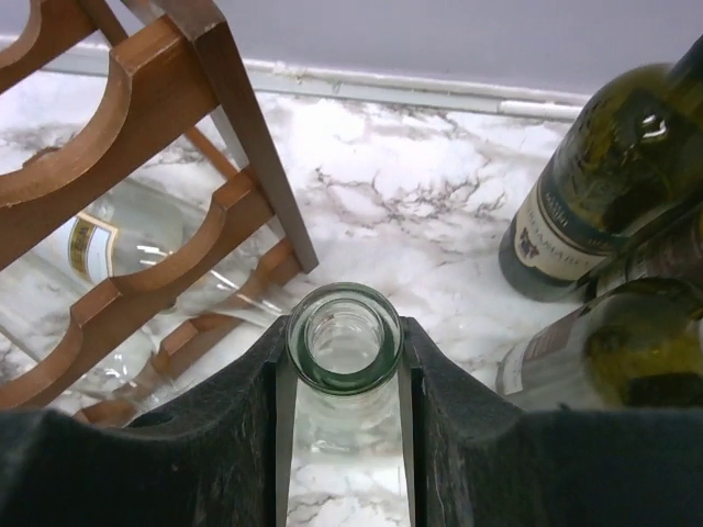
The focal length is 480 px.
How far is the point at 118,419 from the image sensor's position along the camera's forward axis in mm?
357

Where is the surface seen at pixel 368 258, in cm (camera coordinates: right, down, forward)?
(1.5, -0.4, 41.1)

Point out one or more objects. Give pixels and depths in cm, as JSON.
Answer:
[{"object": "rack", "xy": [120, 132], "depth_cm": 16.8}]

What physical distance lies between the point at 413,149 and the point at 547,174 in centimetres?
18.5

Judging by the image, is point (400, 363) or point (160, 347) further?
point (160, 347)

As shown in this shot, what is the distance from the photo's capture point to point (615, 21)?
37.6cm

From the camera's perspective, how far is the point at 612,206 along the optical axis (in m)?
0.235

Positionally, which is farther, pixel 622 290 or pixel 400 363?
pixel 622 290

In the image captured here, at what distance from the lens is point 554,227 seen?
0.283 m

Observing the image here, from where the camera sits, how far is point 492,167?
0.433 metres

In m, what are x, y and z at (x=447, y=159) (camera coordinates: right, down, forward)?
(0.089, -0.096, 0.438)

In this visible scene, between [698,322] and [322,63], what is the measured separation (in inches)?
16.17

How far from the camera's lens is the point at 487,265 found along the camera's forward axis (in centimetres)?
40.3

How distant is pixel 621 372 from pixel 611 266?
15.9cm

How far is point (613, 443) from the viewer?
32 millimetres

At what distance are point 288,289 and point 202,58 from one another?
25.5 cm

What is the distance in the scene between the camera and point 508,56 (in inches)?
17.01

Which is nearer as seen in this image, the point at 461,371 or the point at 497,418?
the point at 497,418
